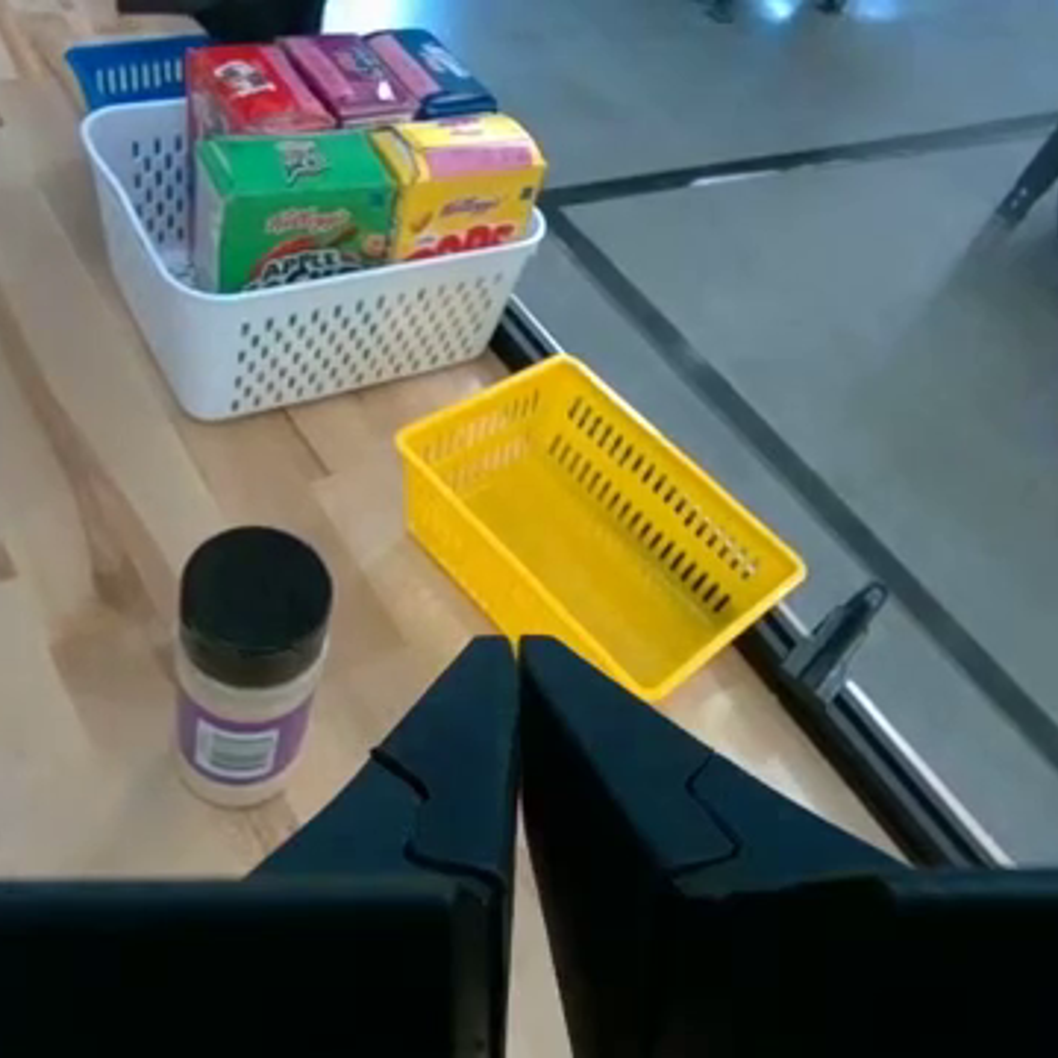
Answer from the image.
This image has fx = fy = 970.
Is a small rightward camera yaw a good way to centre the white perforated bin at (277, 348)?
no
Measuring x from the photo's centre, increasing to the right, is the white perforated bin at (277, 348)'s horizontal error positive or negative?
negative
